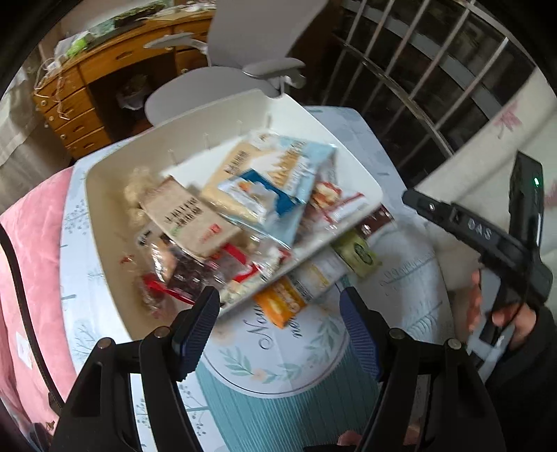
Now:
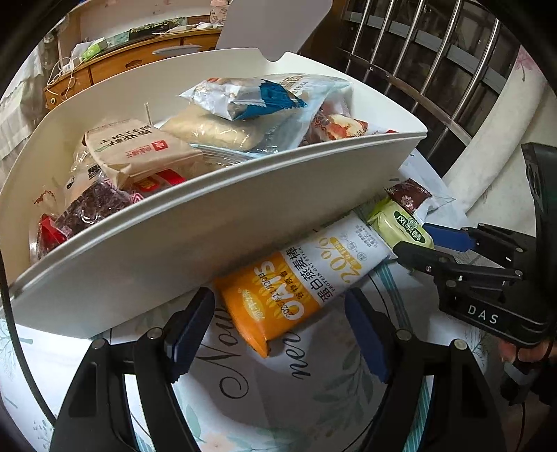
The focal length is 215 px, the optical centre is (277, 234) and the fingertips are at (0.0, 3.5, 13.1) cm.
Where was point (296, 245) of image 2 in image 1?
[294, 272]
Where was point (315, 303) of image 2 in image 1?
[303, 303]
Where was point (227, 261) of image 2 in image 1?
[261, 289]
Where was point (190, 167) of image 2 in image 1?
[236, 239]
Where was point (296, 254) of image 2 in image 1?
[293, 277]
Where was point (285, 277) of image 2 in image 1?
[289, 291]
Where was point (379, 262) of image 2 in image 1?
[341, 276]
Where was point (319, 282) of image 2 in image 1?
[305, 292]
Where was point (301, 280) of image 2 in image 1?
[297, 291]
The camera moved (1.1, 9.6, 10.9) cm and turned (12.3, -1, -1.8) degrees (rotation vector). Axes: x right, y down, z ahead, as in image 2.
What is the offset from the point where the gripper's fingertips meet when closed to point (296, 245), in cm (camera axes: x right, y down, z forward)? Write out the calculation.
In image 1: (294, 272)
Lens distortion: small
Corrected for the turn = (294, 272) rotated by (-12.3, 1, 1.8) degrees = (297, 323)
Shift in y = 323 - 245 = 78 px
Pixels from centre = 323 - 234 = 89 px
Depth = (focal length · move down - pixels from centre · move ahead) / shift = (215 · 9.6 - 89 · 10.9) / 78 = (2064 - 970.1) / 78 = 1093.9 / 78 = 14.0 cm
Right of the camera = (x - centre x) · depth / focal length = (296 - 277) · 14.0 / 215 = 1.2 cm
Down from the camera = (y - centre y) · depth / focal length = (245 - 234) · 14.0 / 215 = 0.7 cm
From the fingertips = (right, down, depth) - fingertips = (1.2, 0.7, 14.0) - (0.0, 3.5, 13.1) = (1.2, -2.8, 0.9) cm
Between the fingers? no
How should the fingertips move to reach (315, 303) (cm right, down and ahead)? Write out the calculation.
In image 1: (303, 303)
Lens distortion: small
Corrected for the turn = (303, 303) rotated by (-12.3, 1, 1.8) degrees = (306, 360)
Shift in y = 360 - 303 = 57 px
Pixels from centre = 360 - 234 = 126 px
Depth = (focal length · move down - pixels from centre · move ahead) / shift = (215 · 9.6 - 126 · 10.9) / 57 = (2064 - 1373.4) / 57 = 690.6 / 57 = 12.1 cm
Right of the camera ≈ 2.3 cm
Down from the camera ≈ 4.1 cm
From the fingertips = (right, down, depth) - fingertips = (2.3, 4.1, 12.1) - (0.0, 3.5, 13.1) = (2.3, 0.6, -1.0) cm
Between the fingers? maybe
